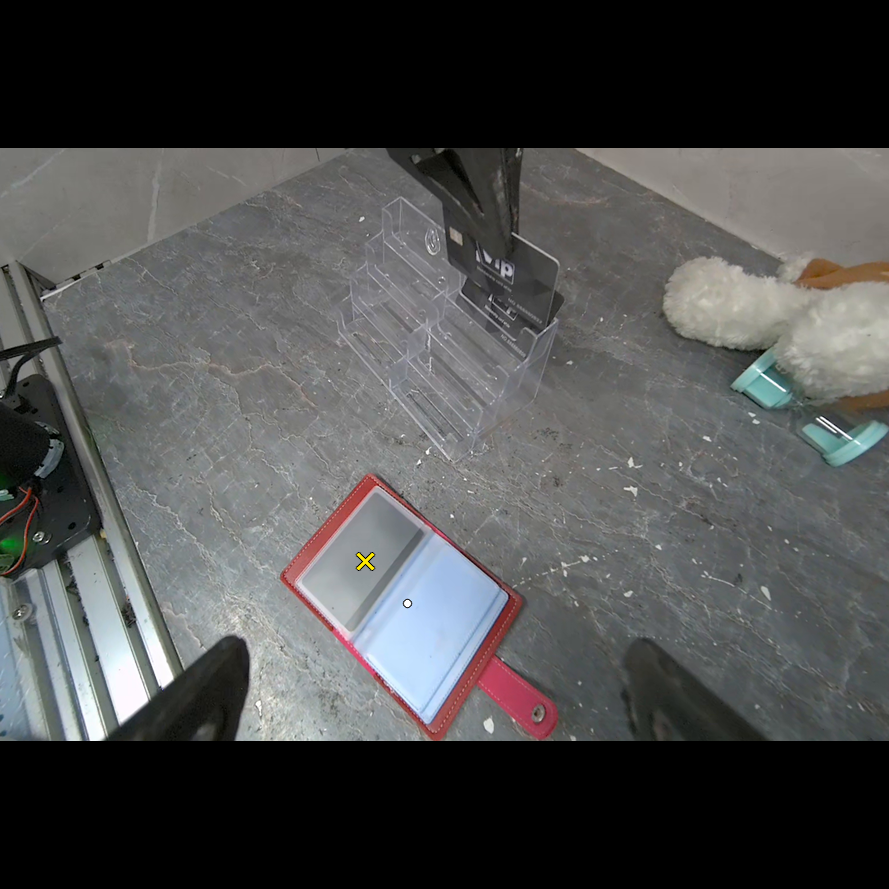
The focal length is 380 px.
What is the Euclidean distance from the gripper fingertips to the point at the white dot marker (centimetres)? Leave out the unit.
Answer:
20.3
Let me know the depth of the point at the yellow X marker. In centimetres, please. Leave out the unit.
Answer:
30.0
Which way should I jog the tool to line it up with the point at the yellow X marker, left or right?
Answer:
left
